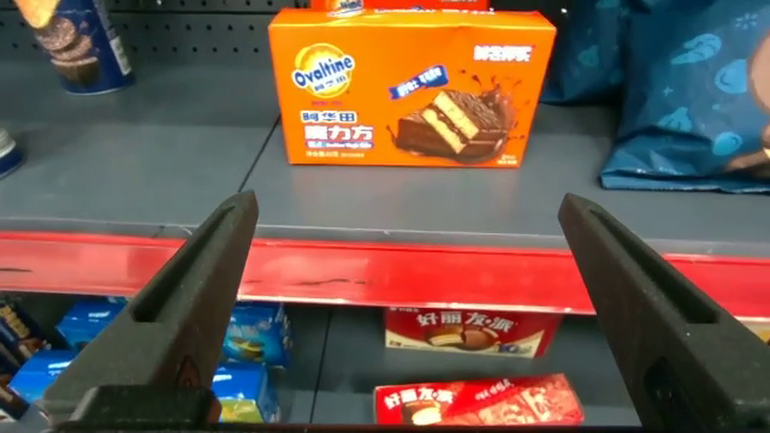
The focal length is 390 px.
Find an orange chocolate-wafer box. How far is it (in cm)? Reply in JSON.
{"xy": [409, 88], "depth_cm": 27.4}
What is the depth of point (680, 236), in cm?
24.8
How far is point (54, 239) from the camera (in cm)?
25.4
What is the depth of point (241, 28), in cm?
45.2
